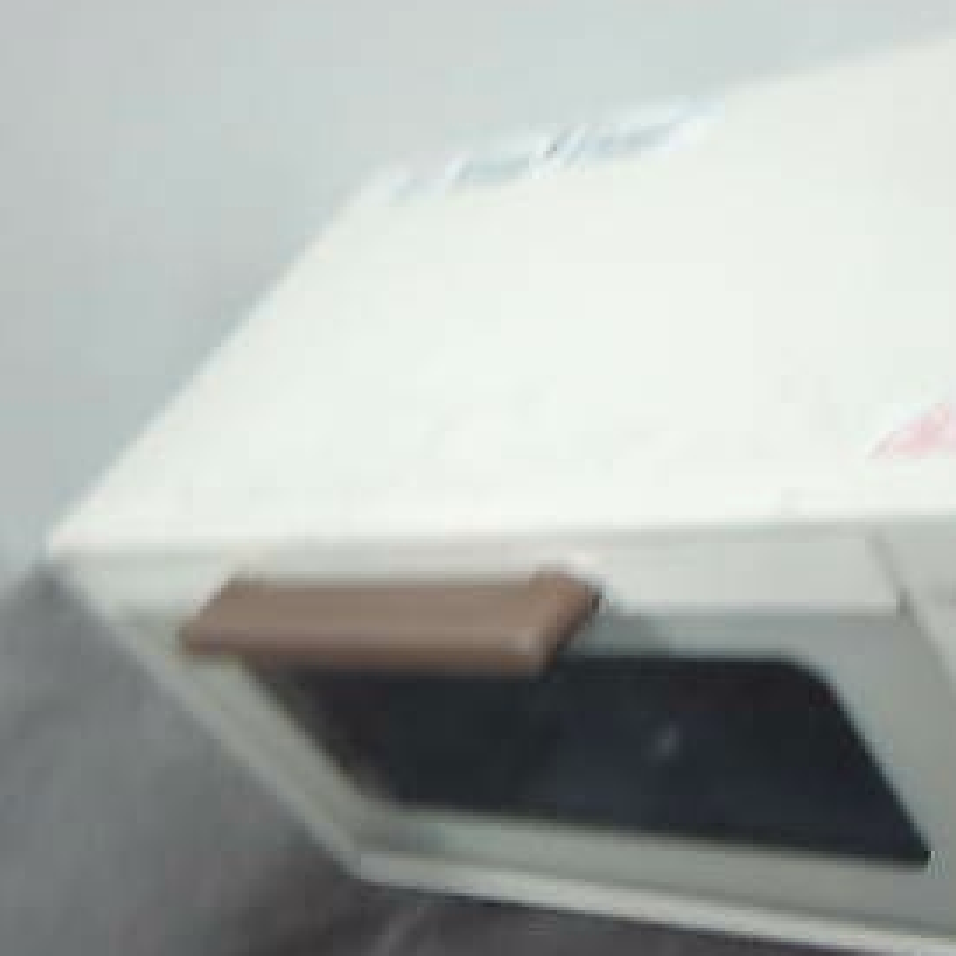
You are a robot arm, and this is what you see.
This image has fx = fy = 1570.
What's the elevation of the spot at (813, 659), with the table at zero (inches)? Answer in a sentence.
It's 6.1 inches up.
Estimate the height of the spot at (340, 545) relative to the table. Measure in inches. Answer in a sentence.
It's 7.7 inches up.
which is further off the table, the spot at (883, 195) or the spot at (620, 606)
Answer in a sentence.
The spot at (883, 195) is higher.
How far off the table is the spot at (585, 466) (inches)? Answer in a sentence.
Its height is 7.8 inches.
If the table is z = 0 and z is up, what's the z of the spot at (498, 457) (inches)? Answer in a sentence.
It's 7.8 inches up.
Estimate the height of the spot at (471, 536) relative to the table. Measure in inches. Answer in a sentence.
Its height is 7.8 inches.
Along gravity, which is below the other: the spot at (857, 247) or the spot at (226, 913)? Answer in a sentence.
The spot at (226, 913) is lower.
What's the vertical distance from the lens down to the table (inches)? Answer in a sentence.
It's 15.3 inches up.
